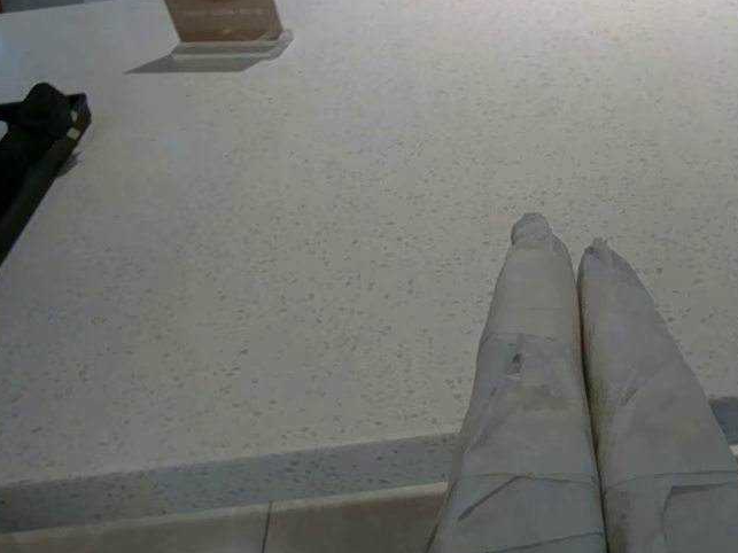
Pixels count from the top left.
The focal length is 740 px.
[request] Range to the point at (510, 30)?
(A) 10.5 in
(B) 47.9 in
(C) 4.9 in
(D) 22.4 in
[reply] (D)
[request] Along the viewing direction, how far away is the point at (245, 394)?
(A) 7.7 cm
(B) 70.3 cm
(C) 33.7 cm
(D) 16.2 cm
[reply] (C)
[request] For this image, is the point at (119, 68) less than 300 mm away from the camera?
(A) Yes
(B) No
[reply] (B)
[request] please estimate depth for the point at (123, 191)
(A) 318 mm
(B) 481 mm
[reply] (B)
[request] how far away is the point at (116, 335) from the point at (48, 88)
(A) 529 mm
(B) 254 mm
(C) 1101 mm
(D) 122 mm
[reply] (B)
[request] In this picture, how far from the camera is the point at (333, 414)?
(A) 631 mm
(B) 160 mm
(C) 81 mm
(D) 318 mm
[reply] (D)
